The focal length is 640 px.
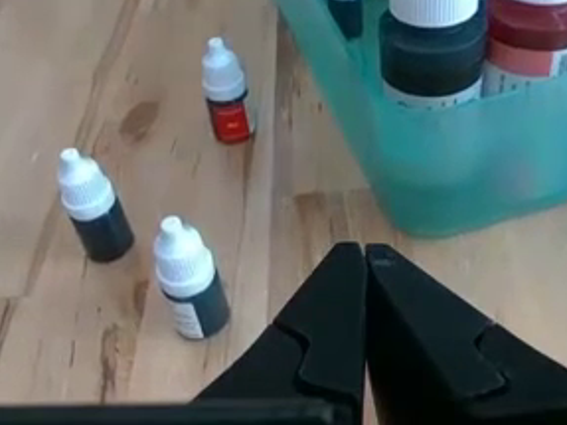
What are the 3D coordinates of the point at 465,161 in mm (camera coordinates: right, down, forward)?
(58, -16, 201)

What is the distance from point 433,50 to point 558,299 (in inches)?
3.71

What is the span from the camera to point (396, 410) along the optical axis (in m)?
0.083

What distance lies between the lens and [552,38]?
0.632 ft

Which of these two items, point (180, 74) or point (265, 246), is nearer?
point (265, 246)

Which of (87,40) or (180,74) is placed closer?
(180,74)

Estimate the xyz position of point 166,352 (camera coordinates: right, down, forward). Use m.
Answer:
(-0.038, 0.046, 0.221)

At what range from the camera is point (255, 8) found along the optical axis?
1.230 ft

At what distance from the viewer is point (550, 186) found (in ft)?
0.750

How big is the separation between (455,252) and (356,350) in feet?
0.567

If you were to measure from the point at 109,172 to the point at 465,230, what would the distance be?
0.508 feet

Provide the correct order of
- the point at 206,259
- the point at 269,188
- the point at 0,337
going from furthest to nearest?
1. the point at 269,188
2. the point at 0,337
3. the point at 206,259

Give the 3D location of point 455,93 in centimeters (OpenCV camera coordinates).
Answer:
(5.4, -3.7, 19.8)

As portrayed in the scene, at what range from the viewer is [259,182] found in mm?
271

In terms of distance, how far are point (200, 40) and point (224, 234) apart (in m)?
0.148

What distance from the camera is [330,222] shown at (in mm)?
251

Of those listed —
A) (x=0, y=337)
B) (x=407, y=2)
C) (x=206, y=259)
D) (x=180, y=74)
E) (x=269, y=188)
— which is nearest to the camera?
(x=407, y=2)

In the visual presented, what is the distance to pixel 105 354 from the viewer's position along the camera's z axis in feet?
0.733

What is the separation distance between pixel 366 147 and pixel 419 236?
39mm

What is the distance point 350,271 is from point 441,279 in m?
0.142

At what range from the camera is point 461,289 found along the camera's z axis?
0.730 ft

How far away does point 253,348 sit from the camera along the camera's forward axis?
0.071 m
